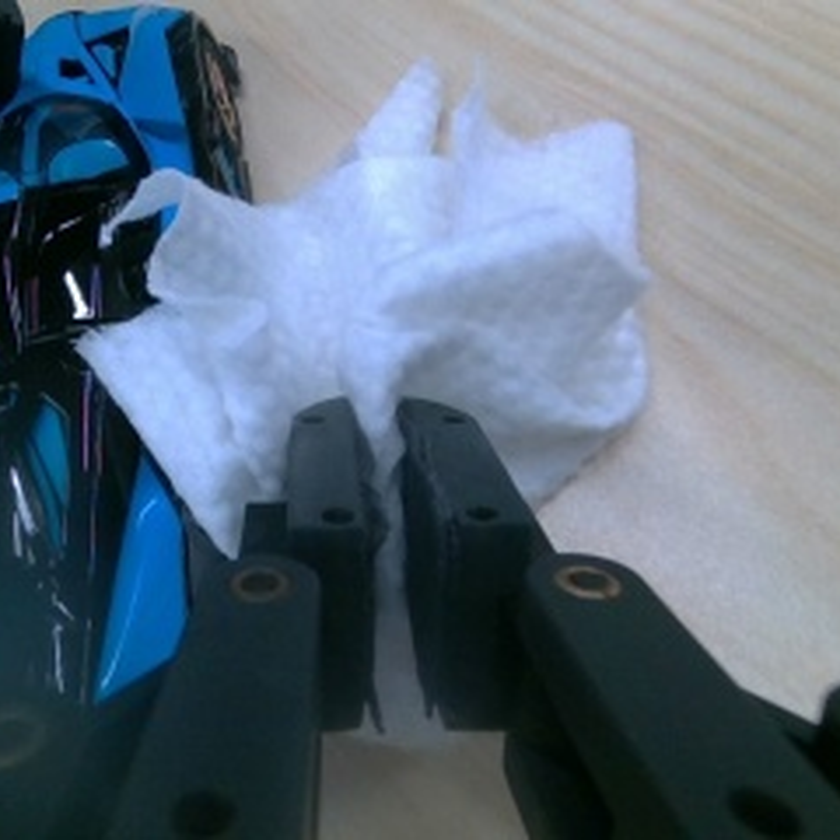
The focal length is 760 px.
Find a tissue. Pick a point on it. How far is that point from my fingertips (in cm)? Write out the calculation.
Where the fingertips would meet: pixel (370, 463), depth ~ 11.2 cm
Tissue: pixel (439, 281), depth ~ 8.9 cm
Ahead = object depth - fingertip depth = 8.9 - 11.2 = -2.3 cm
Right of the fingertips ~ 0.6 cm
Down from the fingertips ~ -2.3 cm
Straight-line distance = sqrt(ahead**2 + right**2 + down**2) = sqrt((-2.3)**2 + 0.6**2 + (-2.3)**2) = 3.3 cm
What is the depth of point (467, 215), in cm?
10.5
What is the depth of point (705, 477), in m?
0.108
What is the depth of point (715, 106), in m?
0.128
